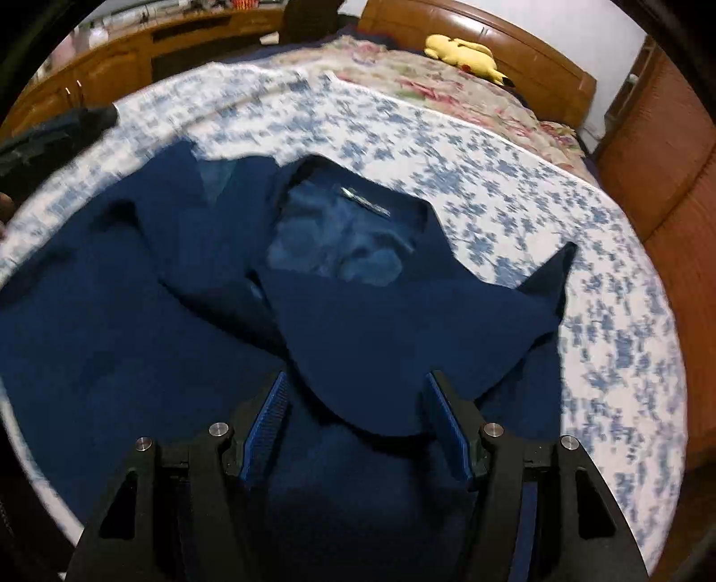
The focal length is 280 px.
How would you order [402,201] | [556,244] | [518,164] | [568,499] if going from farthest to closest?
[518,164], [556,244], [402,201], [568,499]

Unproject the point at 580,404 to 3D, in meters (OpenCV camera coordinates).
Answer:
(0.253, 0.113, 0.244)

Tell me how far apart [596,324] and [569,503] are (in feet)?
1.29

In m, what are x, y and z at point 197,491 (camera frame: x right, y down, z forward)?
(-0.040, 0.045, 0.050)

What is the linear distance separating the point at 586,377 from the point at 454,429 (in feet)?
1.03

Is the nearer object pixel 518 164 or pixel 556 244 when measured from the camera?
pixel 556 244

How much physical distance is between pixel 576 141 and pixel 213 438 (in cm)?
165.8

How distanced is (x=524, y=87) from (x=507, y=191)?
4.437 feet

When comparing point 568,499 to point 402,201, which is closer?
point 568,499

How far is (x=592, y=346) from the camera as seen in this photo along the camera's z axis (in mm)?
290

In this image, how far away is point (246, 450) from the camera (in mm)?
70

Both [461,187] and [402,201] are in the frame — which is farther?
[461,187]

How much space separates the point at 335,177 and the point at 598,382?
397mm

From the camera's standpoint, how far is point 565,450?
6.4 centimetres

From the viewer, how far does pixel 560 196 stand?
0.47 m

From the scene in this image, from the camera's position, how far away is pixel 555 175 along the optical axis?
51.8 centimetres

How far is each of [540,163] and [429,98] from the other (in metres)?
0.38

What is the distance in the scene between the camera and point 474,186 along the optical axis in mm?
408

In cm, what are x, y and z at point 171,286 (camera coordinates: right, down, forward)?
(-12.3, -1.3, 15.2)

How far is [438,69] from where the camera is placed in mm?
921

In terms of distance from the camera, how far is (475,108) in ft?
2.45

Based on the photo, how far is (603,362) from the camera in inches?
11.02

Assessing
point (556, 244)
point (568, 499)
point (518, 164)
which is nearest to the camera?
point (568, 499)
